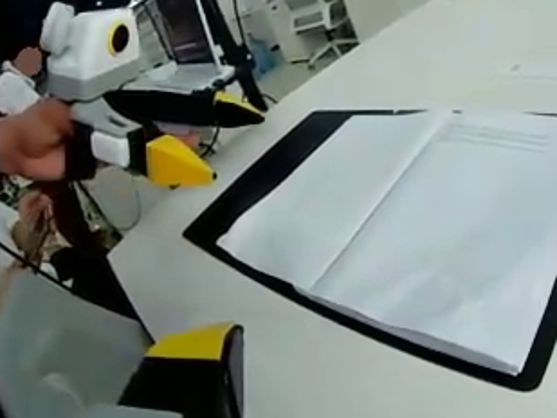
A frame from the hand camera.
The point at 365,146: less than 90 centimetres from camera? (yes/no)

Yes.

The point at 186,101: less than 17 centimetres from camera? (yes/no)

No.

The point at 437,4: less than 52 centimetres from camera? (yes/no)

No.

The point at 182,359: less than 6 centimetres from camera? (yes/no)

No.

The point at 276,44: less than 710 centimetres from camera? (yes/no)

Yes.

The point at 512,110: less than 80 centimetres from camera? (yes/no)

Yes.

